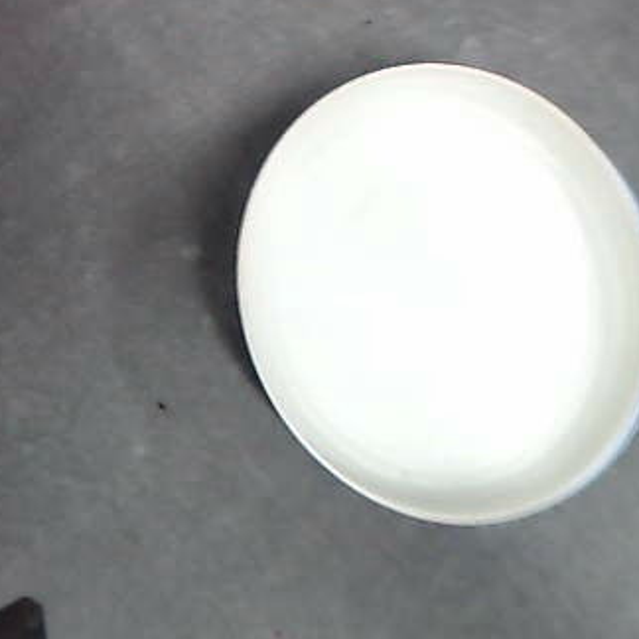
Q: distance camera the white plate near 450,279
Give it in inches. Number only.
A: 16
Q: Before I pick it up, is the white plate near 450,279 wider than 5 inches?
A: Yes
